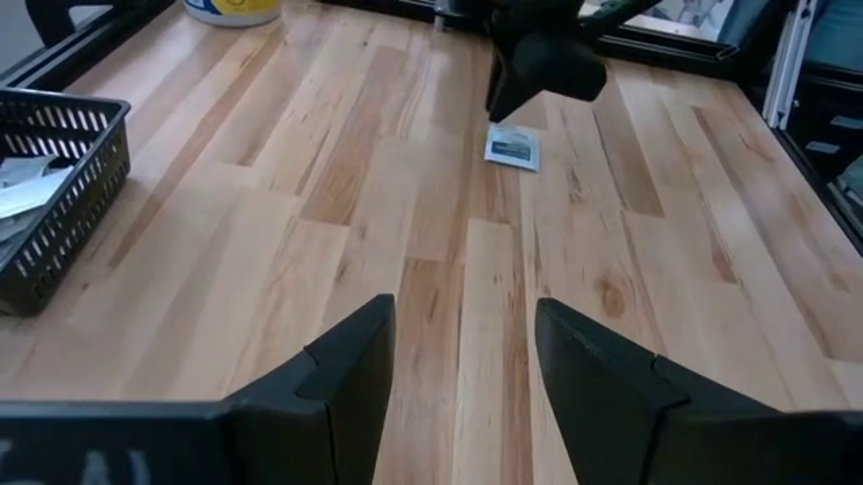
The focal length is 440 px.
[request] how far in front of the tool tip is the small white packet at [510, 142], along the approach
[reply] 33.8 centimeters.
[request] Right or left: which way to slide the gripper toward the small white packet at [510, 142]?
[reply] Right.
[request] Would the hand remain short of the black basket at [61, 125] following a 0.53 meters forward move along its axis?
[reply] No.
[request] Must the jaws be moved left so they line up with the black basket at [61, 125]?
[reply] Yes.
